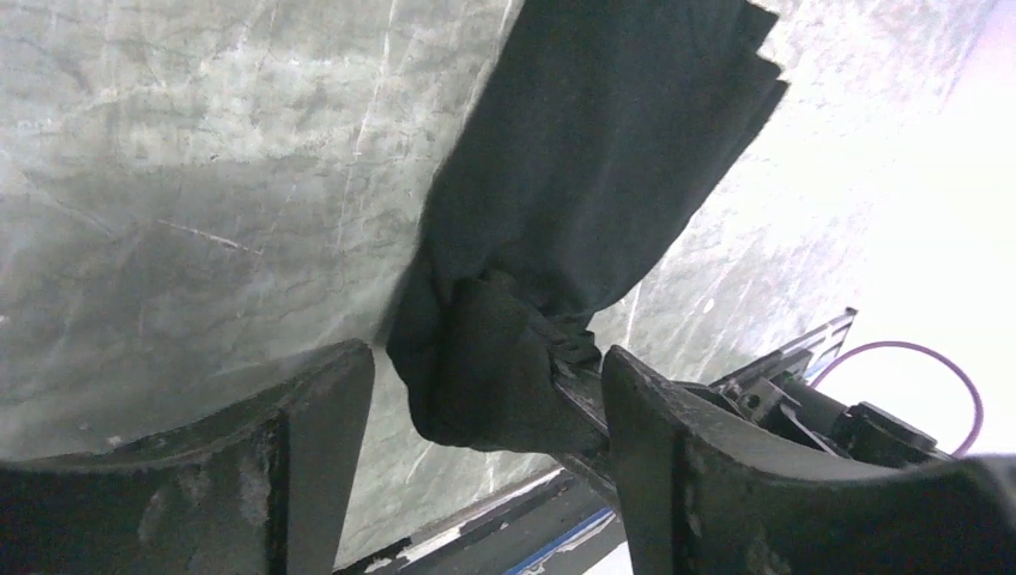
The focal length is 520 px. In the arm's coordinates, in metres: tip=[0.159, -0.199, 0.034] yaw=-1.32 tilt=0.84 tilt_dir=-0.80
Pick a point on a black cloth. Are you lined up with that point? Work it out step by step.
Black cloth: at (633, 92)
Going straight down, the gripper lands at: (463, 337)
Offset right in the picture ~ 0.079 m
Offset up in the picture ~ 0.061 m
Picture right, in the arm's axes = (cos(yaw), sin(yaw)) = (cos(-1.32), sin(-1.32)) = (0.248, -0.969)
Picture up, in the arm's axes = (-sin(yaw), cos(yaw)) = (0.969, 0.248)
Move = offset right * picture right + offset up * picture up = 0.079 * (0.248, -0.969) + 0.061 * (0.969, 0.248) = (0.079, -0.061) m
New position = tip + move = (0.159, -0.199) + (0.079, -0.061) = (0.238, -0.260) m
Distance to move = sqrt(0.079**2 + (-0.061)**2) = 0.100 m
Lined up (within 0.02 m)? 0.100 >= 0.02, so no
